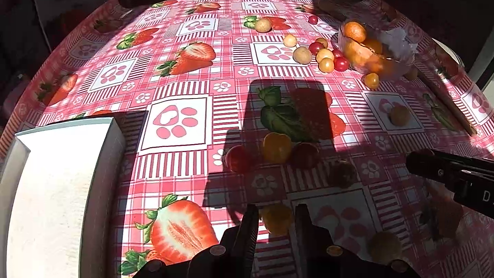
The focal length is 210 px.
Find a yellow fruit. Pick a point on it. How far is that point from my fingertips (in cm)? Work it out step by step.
Where the fingertips would meet: pixel (275, 210), depth: about 13.1 cm
Yellow fruit: pixel (276, 219), depth: about 13.2 cm
Ahead = object depth - fingertip depth = 13.2 - 13.1 = 0.1 cm
Right of the fingertips: about 0.0 cm
Down from the fingertips: about 0.7 cm
Straight-line distance = sqrt(ahead^2 + right^2 + down^2) = sqrt(0.1^2 + 0.0^2 + 0.7^2) = 0.7 cm
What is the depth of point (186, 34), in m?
0.293
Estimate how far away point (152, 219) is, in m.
0.134
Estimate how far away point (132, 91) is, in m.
0.209
